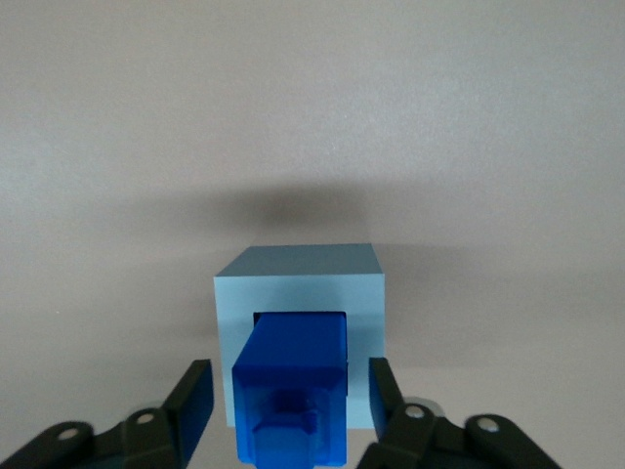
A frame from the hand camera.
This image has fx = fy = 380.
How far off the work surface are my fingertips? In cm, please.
12.6cm
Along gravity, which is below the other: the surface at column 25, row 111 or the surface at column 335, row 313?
the surface at column 25, row 111
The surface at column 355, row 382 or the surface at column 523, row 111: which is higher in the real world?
the surface at column 355, row 382
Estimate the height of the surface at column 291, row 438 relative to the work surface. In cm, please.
15.7cm
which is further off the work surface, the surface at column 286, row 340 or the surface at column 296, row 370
the surface at column 296, row 370
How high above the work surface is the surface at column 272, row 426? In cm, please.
15.6cm
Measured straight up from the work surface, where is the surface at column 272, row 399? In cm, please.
14.2cm
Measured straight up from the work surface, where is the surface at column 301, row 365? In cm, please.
13.4cm
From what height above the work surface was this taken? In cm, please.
26.8cm
